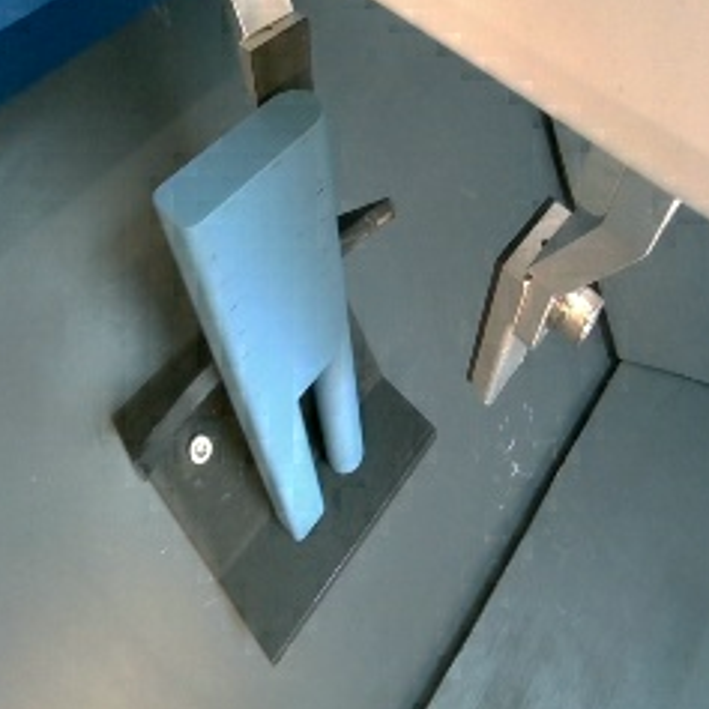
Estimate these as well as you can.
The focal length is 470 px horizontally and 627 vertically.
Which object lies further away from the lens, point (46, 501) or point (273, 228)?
point (46, 501)
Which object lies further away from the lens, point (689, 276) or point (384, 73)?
point (689, 276)
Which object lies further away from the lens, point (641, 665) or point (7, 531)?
point (641, 665)
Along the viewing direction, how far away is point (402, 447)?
approximately 251 millimeters
